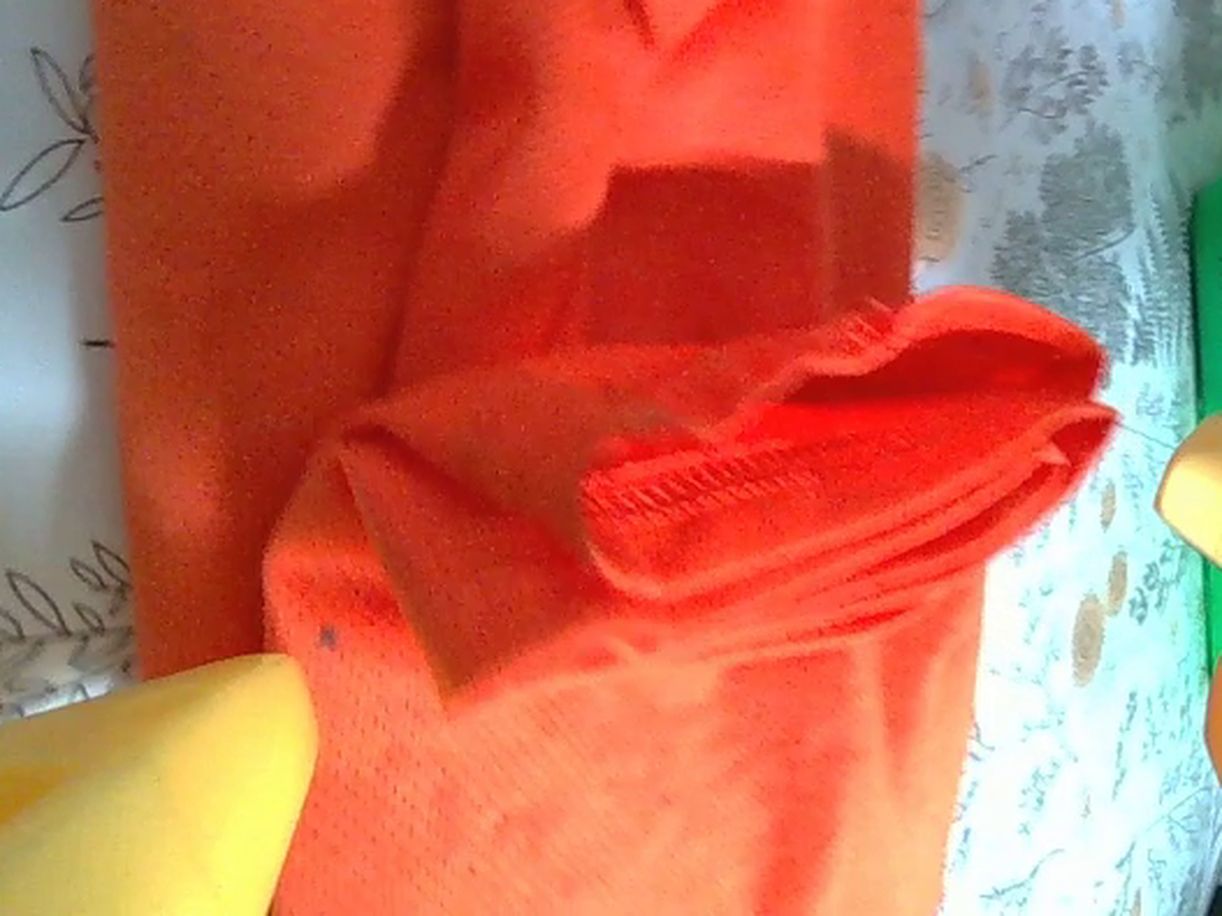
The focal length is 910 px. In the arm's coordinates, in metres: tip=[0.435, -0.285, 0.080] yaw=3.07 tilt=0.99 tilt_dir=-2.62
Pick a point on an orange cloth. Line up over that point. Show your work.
Orange cloth: pixel (511, 105)
Where the gripper would land: (676, 670)
Error right in the picture: about -0.003 m
Error up in the picture: about 0.069 m
Picture right, in the arm's axes = (cos(yaw), sin(yaw)) = (cos(3.07), sin(3.07)) = (-0.997, 0.072)
Picture up, in the arm's axes = (-sin(yaw), cos(yaw)) = (-0.072, -0.997)
Move = error right * picture right + error up * picture up = -0.003 * (-0.997, 0.072) + 0.069 * (-0.072, -0.997) = (-0.002, -0.069) m
Goal = tip + move = (0.435, -0.285) + (-0.002, -0.069) = (0.433, -0.354) m
Distance to move = sqrt((-0.002)^2 + (-0.069)^2) = 0.069 m
Lined up before moving (within 0.02 m)? 0.069 >= 0.02, so no
